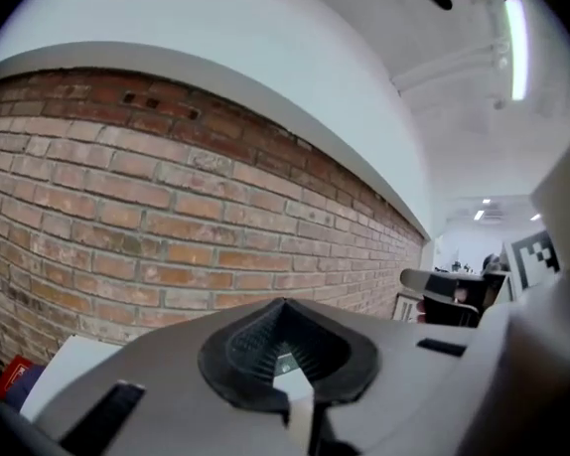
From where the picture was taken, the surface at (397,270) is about 45.5 inches away.
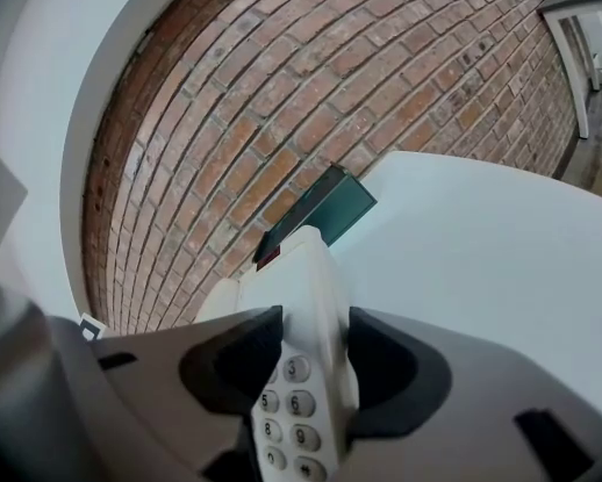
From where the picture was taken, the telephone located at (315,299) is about 4.1 inches away.
